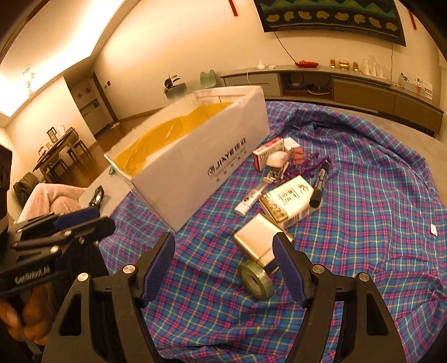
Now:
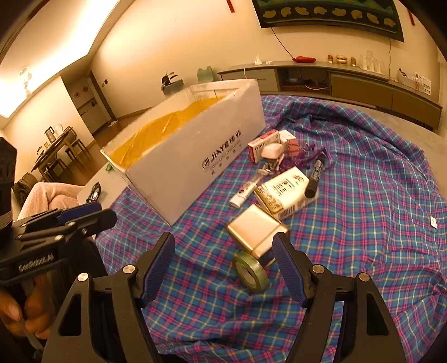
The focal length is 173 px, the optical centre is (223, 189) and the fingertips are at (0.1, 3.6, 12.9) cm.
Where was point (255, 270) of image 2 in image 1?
[260, 278]
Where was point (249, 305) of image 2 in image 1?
[254, 311]
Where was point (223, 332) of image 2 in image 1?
[228, 337]
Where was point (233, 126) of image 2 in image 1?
[238, 133]
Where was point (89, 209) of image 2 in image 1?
[87, 216]
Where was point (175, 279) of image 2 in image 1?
[181, 286]
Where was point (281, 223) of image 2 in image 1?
[285, 232]
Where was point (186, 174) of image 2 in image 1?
[191, 181]
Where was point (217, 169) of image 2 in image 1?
[222, 176]
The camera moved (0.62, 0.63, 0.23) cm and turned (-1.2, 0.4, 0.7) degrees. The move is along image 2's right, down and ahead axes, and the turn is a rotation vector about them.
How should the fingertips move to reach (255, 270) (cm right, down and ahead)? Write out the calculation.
Same point in image 1: (260, 278)
Lens distortion: too large to triangulate
Depth ≈ 13.8 cm
Right of the camera ≈ 2.8 cm
Down from the camera ≈ 7.1 cm
Offset = (right, down, depth) − fingertips = (2.8, 7.1, 13.8) − (0.1, 3.6, 12.9) = (2.7, 3.5, 0.9) cm
Between the fingers? no
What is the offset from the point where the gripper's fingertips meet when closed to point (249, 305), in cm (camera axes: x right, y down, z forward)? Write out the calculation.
Same point in image 1: (254, 311)
Lens distortion: too large to triangulate
Depth ≈ 14.3 cm
Right of the camera ≈ 2.7 cm
Down from the camera ≈ 11.7 cm
Offset = (right, down, depth) − fingertips = (2.7, 11.7, 14.3) − (0.1, 3.6, 12.9) = (2.6, 8.1, 1.4) cm
Between the fingers? no
